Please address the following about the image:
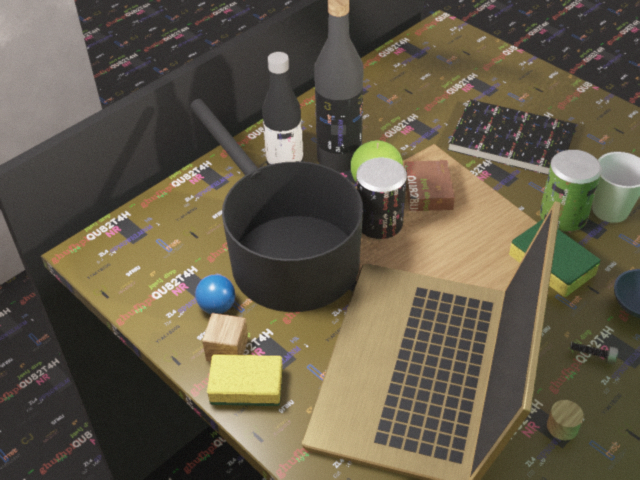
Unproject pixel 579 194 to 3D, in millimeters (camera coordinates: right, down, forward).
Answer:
(384, -67, 1281)

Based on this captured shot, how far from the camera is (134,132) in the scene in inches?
55.49

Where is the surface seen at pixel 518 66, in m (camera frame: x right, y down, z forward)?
(0.376, -0.329, 1.640)

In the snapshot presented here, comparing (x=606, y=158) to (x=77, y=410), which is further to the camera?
(x=77, y=410)

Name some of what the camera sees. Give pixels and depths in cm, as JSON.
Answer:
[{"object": "can", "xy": [571, 188], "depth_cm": 127.4}, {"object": "bottle", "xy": [338, 93], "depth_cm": 132.9}]

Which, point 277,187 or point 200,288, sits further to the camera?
point 277,187

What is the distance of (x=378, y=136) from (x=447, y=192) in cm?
20.2

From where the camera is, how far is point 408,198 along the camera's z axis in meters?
1.39

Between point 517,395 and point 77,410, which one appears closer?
point 517,395

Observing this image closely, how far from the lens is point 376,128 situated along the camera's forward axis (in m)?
1.52

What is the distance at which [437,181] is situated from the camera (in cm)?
138.5

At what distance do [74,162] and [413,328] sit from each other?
58.6 cm

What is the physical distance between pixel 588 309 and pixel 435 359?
0.809ft

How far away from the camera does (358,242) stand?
48.56 inches

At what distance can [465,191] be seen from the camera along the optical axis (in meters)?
1.41

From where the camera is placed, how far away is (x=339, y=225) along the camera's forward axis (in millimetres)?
1347

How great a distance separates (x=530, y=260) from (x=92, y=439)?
133.5 cm

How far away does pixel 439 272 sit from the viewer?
1292 millimetres
